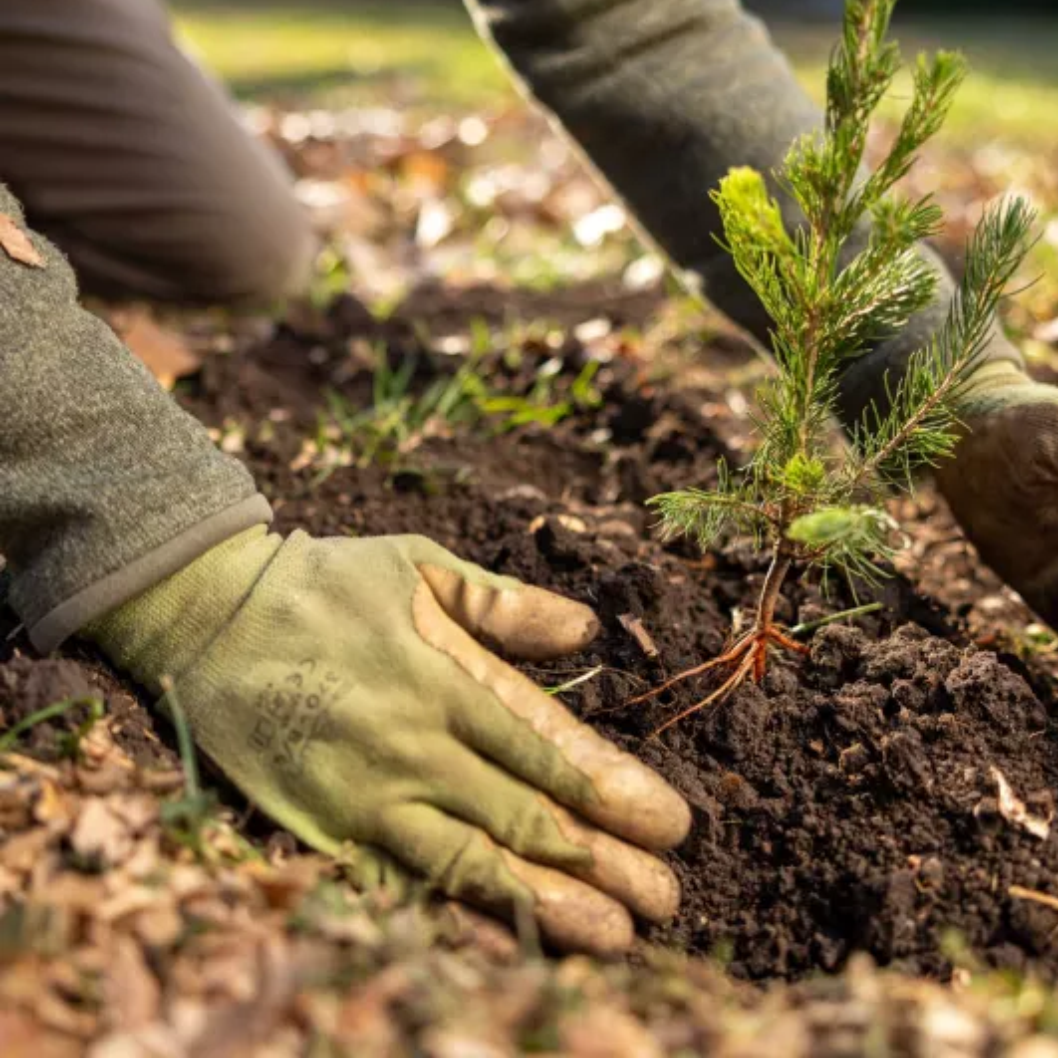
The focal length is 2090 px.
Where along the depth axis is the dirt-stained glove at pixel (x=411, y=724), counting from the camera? Maybe 70.0 centimetres.
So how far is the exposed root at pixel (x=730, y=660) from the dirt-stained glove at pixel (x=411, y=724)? Looks like 12.9 centimetres.
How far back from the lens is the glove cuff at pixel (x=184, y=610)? Around 72.5 centimetres.
